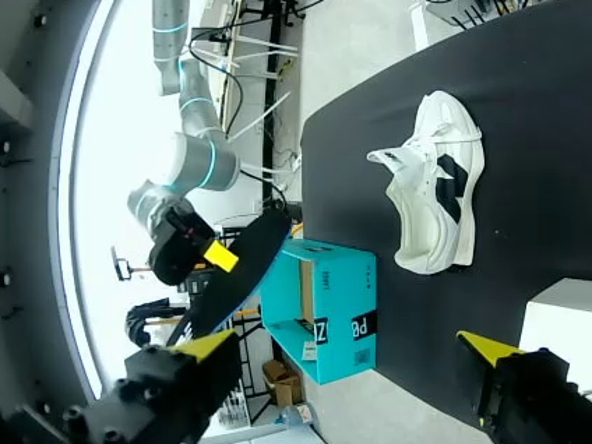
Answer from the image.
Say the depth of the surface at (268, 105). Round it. approx. 361 centimetres
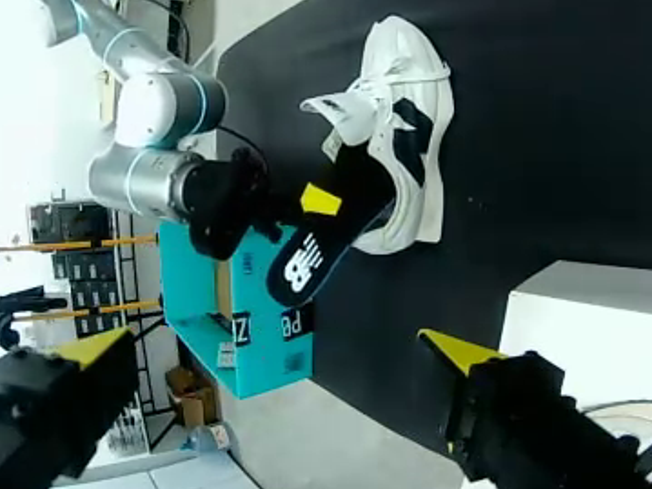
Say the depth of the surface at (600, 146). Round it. approx. 29 centimetres
